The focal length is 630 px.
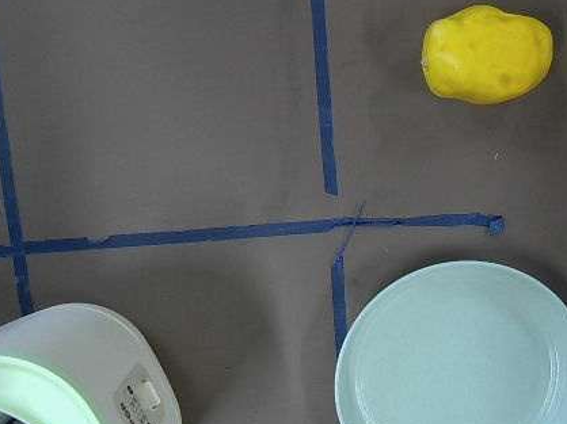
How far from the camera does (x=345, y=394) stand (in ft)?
1.585

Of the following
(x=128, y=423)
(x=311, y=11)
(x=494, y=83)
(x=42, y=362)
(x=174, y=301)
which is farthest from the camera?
(x=174, y=301)

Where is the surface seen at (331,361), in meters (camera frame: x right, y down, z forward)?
(0.039, 0.121, 0.502)

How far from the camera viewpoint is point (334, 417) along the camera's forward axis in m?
0.508

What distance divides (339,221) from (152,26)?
0.657 ft

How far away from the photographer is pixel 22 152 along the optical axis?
0.497 m

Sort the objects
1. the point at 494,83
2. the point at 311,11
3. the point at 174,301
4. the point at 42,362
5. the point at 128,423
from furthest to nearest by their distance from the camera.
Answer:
the point at 174,301 → the point at 311,11 → the point at 494,83 → the point at 128,423 → the point at 42,362

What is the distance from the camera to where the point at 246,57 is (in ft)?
1.565

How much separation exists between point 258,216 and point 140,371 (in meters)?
0.143

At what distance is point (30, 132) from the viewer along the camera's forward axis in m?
0.494

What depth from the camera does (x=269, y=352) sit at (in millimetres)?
504

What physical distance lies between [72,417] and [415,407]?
10.59 inches

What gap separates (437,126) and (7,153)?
327mm

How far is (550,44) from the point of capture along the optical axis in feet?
1.392

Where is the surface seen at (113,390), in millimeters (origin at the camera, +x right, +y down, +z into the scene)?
(-103, 109, 388)

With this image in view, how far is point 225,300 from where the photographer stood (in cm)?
50.1

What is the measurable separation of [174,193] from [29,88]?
0.130m

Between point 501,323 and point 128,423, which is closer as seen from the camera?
point 128,423

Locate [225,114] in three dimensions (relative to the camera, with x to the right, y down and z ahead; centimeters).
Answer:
(-4.3, -7.3, 48.3)

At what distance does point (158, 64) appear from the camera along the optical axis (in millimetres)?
482

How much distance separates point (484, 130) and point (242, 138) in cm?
18.6

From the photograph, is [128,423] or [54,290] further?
[54,290]
